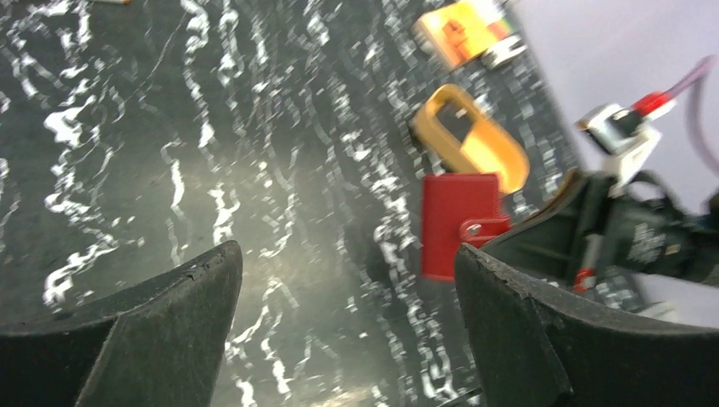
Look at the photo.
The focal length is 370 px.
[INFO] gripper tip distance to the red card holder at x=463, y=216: 22.6 cm
